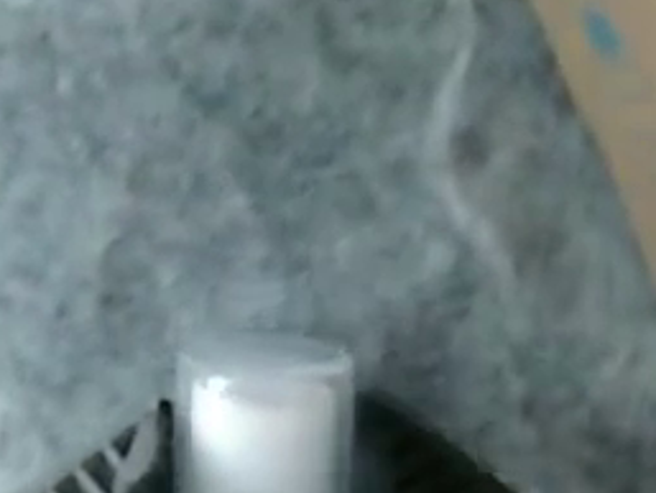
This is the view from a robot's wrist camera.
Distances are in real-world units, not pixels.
the spot at pixel <567, 116>–the spot at pixel <248, 52> distance - 33 millimetres
the spot at pixel <200, 305> camera depth - 124 millimetres
camera range to the spot at pixel <248, 52> - 118 millimetres
the spot at pixel <567, 116> camera range - 120 millimetres
